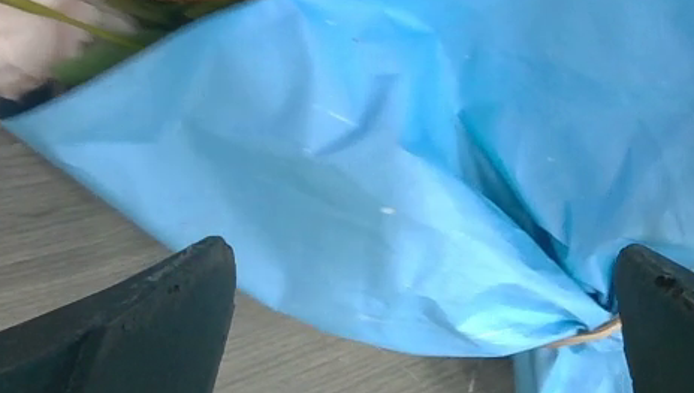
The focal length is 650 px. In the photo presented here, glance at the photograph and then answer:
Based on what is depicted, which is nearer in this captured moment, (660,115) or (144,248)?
(660,115)

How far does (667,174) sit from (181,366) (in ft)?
0.593

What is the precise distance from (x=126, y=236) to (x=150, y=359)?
0.153m

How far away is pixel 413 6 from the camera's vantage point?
0.216 m

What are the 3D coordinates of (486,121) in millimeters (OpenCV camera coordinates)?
(53, -28, 236)

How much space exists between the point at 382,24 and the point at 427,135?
0.042 m

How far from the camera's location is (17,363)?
0.080m

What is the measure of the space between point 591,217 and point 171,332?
0.551 feet

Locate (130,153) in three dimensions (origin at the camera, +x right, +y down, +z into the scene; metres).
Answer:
(-0.061, -0.013, 0.196)

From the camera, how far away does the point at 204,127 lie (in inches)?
7.68

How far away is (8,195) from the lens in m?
0.236

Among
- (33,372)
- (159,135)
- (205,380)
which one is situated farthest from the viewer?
(159,135)

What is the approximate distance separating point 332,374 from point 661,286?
0.206m

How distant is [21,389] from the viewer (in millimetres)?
78

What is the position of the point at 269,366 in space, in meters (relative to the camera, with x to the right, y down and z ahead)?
(-0.031, 0.072, 0.283)

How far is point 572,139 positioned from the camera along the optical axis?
232 mm

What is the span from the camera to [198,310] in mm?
131

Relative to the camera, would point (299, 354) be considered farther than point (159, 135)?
Yes

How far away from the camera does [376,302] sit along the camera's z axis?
22.1 centimetres

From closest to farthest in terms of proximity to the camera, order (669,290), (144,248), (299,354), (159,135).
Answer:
(669,290) < (159,135) < (144,248) < (299,354)

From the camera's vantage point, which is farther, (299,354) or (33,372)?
(299,354)

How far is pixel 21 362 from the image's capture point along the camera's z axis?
81mm

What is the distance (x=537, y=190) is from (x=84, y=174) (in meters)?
0.151
